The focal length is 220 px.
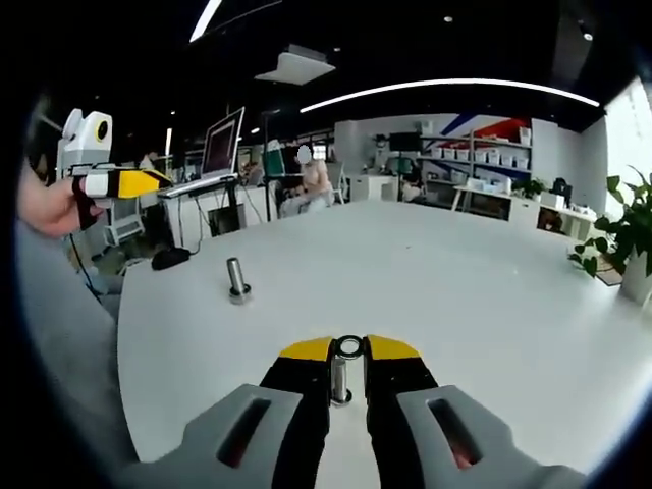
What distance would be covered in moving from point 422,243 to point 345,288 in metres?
0.286

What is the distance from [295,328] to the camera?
9.69 inches

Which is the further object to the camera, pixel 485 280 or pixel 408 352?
pixel 485 280

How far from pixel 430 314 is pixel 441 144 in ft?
15.048

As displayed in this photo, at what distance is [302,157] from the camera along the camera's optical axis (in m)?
2.233

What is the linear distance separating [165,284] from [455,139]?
187.79 inches

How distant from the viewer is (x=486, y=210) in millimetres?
2798

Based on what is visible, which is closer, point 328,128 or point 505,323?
point 505,323

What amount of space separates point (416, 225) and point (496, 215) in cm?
289.8

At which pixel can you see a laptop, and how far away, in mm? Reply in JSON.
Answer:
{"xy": [222, 147], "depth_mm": 663}

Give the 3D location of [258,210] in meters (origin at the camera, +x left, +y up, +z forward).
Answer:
(0.876, 0.336, 2.109)

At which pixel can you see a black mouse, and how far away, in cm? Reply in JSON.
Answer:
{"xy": [170, 258], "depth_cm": 39.0}

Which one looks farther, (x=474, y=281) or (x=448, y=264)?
(x=448, y=264)

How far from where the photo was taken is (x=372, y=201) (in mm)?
1176

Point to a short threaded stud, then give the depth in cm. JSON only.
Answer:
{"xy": [339, 380], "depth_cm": 13.8}

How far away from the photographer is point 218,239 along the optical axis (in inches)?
22.21

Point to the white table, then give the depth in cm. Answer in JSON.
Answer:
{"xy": [458, 285], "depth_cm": 33.1}

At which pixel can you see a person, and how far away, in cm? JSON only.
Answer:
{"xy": [306, 187], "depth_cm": 234.0}

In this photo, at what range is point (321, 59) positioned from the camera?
224.7 centimetres

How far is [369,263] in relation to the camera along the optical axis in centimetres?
42.6

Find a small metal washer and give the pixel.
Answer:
[349, 345]

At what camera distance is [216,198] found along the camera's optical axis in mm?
1808

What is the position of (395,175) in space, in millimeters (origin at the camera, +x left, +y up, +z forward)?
(-977, 1223, 3726)
